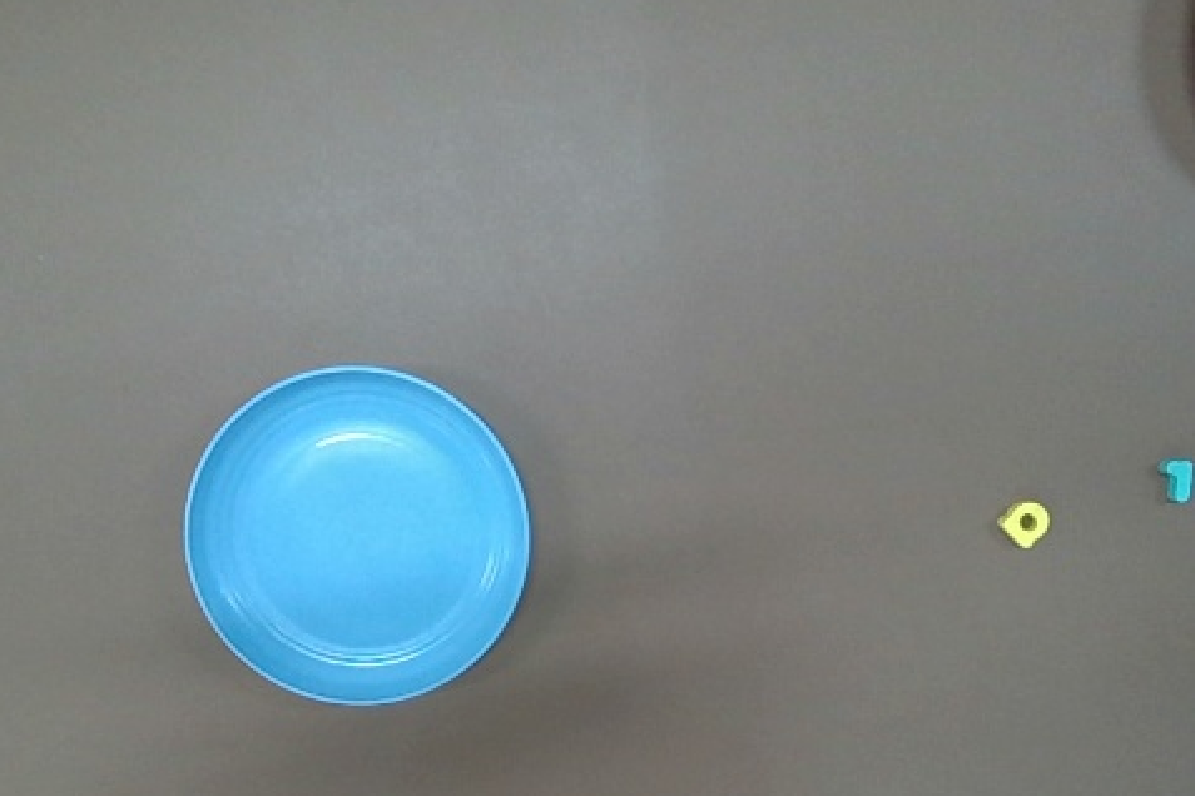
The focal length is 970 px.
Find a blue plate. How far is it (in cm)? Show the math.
Location: (356, 501)
Endpoints: (186, 536), (527, 536)
Span in pixels = 527 - 186 = 341 px
Physical span ≈ 19.7 cm
Depth = focal length * physical span / span in pixels = 970 * 19.7 / 341 = 56.0 cm
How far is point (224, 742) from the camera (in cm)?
60.3
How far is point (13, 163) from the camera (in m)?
0.54
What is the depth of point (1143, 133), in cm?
55.3
